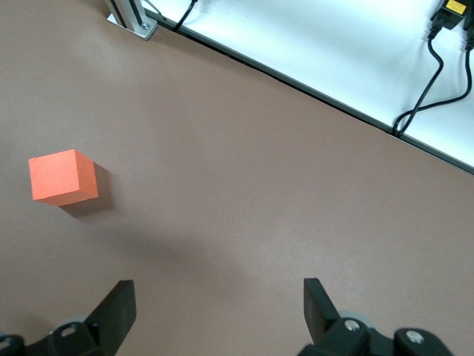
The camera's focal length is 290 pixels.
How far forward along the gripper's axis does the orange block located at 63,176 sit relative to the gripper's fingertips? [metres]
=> approximately 0.228 metres
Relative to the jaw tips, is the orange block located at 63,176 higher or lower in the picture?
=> higher
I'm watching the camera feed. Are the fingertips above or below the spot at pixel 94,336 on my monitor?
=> above
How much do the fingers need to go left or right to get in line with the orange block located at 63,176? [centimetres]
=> 22.4 centimetres left
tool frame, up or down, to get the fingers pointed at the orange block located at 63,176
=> up
